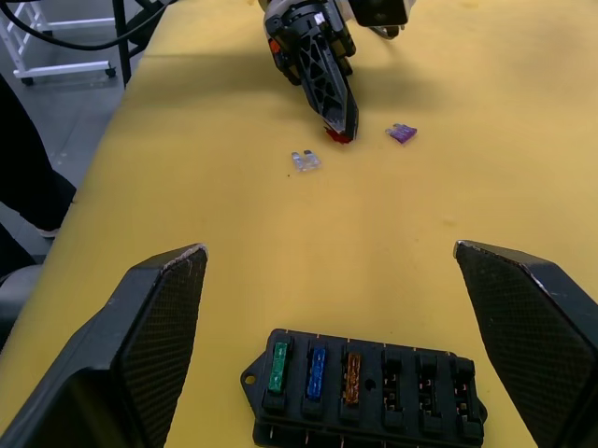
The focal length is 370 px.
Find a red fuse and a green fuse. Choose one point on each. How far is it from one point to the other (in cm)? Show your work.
Red fuse: pixel (353, 363), depth ~ 15.6 cm
Green fuse: pixel (275, 385), depth ~ 14.9 cm
Offset across the image ~ 3.4 cm
Depth offset = 15.6 - 14.9 = 0.7 cm
Distance = sqrt(offset across the image**2 + depth offset**2) = sqrt(3.4**2 + 0.7**2) = 3.5 cm
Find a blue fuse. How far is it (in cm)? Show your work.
Pixel: (319, 358)
Edges: (313, 399), (319, 348)
Span in pixels = sqrt((319 - 313)**2 + (399 - 348)**2) = 51 px
Physical span ~ 2.1 cm
Depth = focal length * physical span / span in pixels = 370 * 2.1 / 51 = 15.2 cm
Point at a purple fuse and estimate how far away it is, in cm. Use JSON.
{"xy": [402, 133], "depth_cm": 28.7}
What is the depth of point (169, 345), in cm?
7.4
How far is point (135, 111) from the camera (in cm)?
29.6
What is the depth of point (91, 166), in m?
0.259
